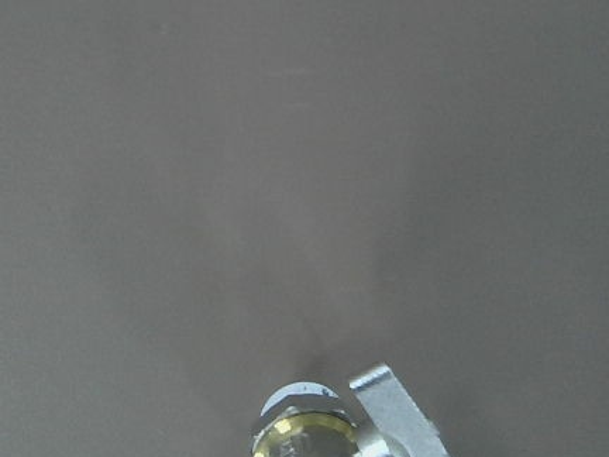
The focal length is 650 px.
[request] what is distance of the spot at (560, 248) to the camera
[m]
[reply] 0.247 m.
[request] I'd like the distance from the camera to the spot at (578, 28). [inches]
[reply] 9.3 in.
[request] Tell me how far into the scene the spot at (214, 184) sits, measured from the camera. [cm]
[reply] 23.4 cm.
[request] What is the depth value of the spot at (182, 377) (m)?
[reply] 0.244 m.
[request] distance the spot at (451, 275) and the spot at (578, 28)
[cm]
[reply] 9.9 cm.
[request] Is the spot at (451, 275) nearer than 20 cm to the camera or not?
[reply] Nope.
